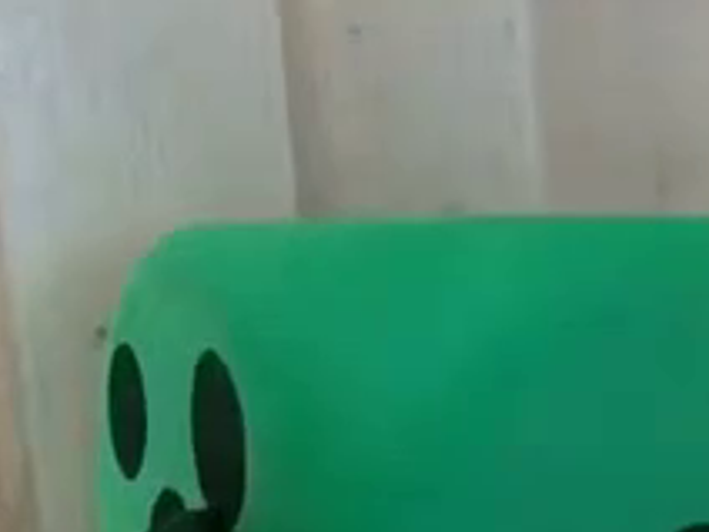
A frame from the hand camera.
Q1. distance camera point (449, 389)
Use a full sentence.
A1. From the lens, point (449, 389) is about 8.5 cm away.

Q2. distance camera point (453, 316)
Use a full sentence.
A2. From the lens, point (453, 316) is about 8.9 cm away.

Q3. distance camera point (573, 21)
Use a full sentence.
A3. From the lens, point (573, 21) is about 17.8 cm away.

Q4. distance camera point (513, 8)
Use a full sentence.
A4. From the lens, point (513, 8) is about 17.3 cm away.

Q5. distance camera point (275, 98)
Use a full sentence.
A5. From the lens, point (275, 98) is about 15.6 cm away.

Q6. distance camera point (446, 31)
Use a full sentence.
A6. From the lens, point (446, 31) is about 16.8 cm away.

